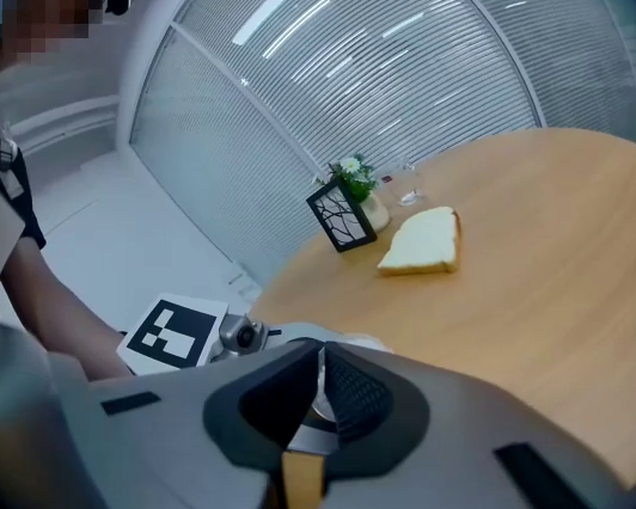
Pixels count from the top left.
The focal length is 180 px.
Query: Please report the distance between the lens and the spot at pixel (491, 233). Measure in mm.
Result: Approximately 172 mm.
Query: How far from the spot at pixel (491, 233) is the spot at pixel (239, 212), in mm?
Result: About 1274 mm.
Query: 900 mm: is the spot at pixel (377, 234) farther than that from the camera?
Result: No.
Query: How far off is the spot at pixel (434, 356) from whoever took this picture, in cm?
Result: About 13.0 cm.
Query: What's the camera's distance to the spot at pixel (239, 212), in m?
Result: Estimated at 1.167 m.
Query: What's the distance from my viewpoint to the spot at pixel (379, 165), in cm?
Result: Roughly 76.9 cm.
